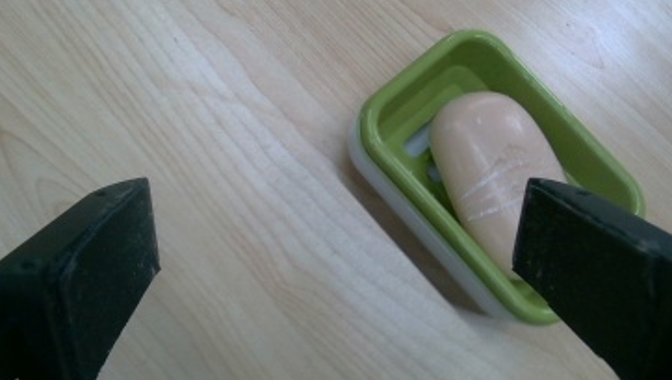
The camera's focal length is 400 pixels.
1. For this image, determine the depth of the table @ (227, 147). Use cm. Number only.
20
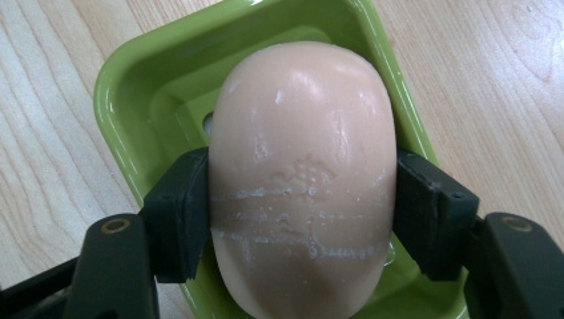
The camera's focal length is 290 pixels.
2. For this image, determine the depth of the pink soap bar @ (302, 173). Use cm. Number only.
8
